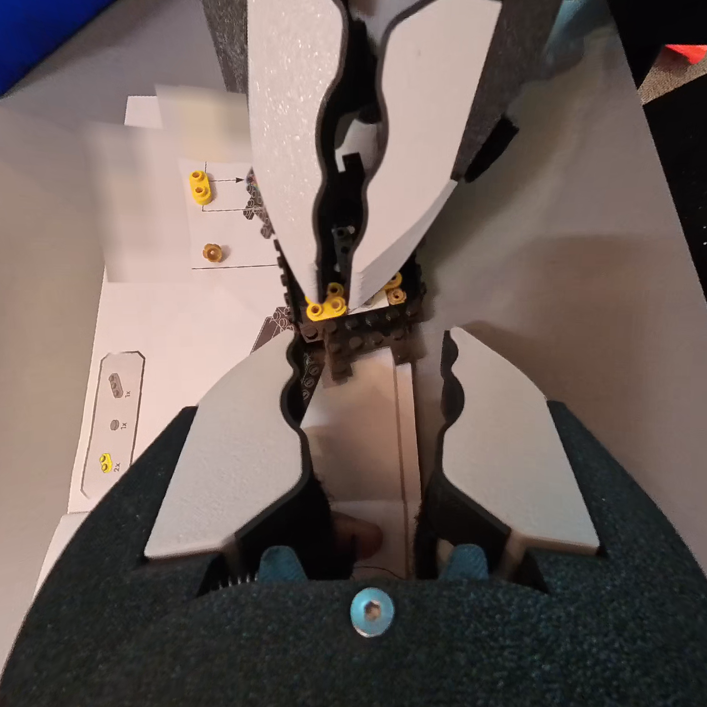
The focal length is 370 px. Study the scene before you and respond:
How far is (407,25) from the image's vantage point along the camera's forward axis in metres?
0.094

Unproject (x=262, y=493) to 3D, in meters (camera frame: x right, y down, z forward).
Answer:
(-0.017, 0.027, 0.071)

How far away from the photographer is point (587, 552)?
0.058 meters

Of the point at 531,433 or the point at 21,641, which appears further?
the point at 531,433

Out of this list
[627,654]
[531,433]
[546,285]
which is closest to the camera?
[627,654]

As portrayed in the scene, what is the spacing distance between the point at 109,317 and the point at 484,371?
0.152m

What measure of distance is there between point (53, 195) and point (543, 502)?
0.230 m

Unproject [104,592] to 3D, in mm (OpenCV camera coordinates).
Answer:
(-38, 37, 58)

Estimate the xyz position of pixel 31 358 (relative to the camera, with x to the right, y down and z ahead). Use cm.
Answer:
(-13.0, 0.2, 15.8)

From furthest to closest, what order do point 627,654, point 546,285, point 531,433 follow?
point 546,285, point 531,433, point 627,654

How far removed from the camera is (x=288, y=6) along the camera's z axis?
0.096 metres

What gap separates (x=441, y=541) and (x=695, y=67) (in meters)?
1.556

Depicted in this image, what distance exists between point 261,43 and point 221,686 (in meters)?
0.135

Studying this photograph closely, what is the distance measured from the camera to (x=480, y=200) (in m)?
0.169

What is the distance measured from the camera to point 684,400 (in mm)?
139

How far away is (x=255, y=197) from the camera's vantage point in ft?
0.564

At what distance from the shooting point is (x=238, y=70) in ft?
0.343

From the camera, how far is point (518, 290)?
0.511 feet

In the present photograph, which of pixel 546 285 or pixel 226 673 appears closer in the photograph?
pixel 226 673

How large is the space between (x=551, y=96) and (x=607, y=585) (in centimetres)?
22.1

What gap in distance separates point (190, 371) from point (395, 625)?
0.129 meters

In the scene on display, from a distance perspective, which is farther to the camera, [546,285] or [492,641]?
[546,285]

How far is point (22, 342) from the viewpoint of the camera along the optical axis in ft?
0.525
